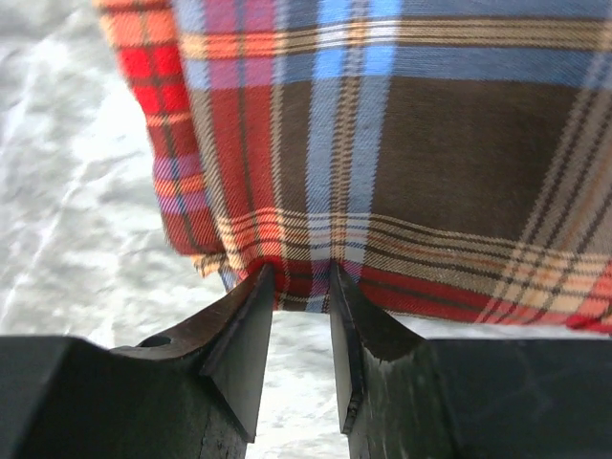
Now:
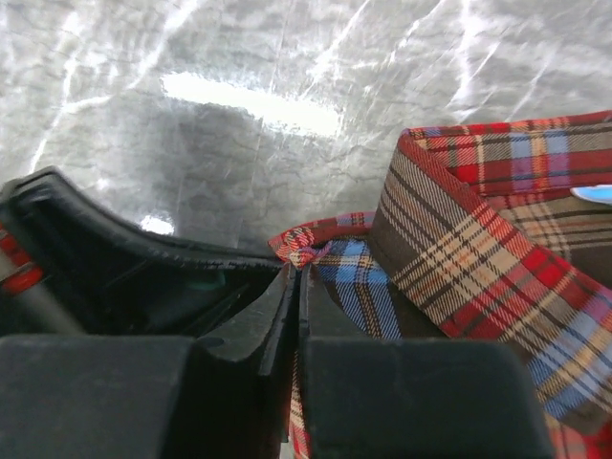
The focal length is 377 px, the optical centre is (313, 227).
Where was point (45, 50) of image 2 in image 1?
out of view
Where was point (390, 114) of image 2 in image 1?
out of view
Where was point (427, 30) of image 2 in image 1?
out of view
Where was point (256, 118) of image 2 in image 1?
out of view
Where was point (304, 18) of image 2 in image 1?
out of view
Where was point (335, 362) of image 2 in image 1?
on the gripper
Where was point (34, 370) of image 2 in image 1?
on the gripper
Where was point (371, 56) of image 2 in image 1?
out of view
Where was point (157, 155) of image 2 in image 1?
out of view
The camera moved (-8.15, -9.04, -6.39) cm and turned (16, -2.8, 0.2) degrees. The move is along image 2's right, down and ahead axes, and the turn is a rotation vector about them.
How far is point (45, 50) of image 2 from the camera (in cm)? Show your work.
In image 1: out of view, so can't triangulate
Depth ≈ 19.8 cm
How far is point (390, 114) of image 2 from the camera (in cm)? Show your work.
In image 1: out of view, so can't triangulate
Depth ≈ 17.8 cm
